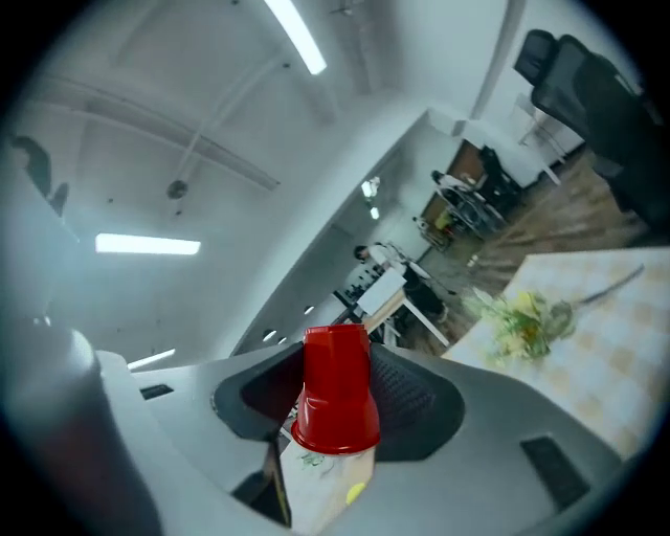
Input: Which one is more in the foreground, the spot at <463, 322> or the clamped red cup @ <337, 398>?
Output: the clamped red cup @ <337, 398>
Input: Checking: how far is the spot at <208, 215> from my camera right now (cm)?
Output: ~216.7 cm
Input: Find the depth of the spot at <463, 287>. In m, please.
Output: ~1.983 m
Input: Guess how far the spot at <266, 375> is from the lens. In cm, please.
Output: ~6.3 cm
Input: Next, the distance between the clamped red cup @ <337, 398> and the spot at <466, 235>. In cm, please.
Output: ~480.4 cm
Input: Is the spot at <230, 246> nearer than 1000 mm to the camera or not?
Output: no
